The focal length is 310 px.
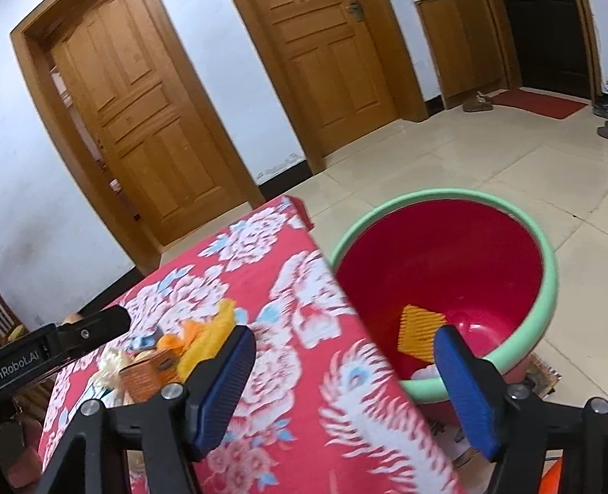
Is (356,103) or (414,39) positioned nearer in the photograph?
(414,39)

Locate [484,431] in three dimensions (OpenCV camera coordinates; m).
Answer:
(0.045, 0.048, 0.059)

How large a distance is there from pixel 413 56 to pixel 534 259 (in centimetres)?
213.5

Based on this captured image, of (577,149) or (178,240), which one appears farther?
(178,240)

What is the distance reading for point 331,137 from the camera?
214.4 cm

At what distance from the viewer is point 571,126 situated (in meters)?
1.200

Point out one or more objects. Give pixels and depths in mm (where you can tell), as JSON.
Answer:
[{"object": "yellow net", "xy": [418, 334]}, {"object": "basin", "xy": [551, 282], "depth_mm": 184}]

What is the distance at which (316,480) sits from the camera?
157mm

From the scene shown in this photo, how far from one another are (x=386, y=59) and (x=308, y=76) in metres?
0.604

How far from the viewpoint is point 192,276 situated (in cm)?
43.9

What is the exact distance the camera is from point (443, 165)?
1.432 meters

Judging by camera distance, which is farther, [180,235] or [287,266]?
[180,235]

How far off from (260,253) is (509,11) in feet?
9.126

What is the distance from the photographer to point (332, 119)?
82.44 inches

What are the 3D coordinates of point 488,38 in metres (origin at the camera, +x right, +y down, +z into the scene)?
(1.423, -1.717, 1.762)

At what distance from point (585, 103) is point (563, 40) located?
0.513 m

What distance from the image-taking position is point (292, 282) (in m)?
0.324

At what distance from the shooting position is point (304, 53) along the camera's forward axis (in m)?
1.806
